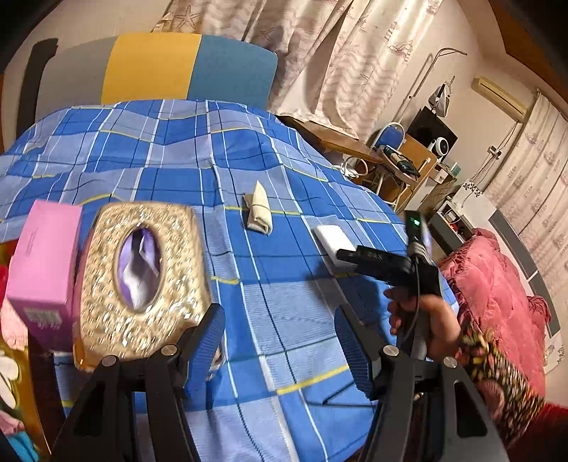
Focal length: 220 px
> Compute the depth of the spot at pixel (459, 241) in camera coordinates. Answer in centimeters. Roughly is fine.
I'd say 190 centimeters.
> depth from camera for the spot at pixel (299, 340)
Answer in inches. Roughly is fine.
It's about 10 inches away.
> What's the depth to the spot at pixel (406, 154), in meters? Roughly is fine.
About 1.76 meters from the camera.
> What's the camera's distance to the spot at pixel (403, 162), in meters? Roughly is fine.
1.48 meters.
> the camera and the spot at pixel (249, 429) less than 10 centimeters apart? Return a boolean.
False
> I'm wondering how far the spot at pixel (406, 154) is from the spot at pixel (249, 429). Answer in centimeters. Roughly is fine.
About 233 centimeters, straight-line.
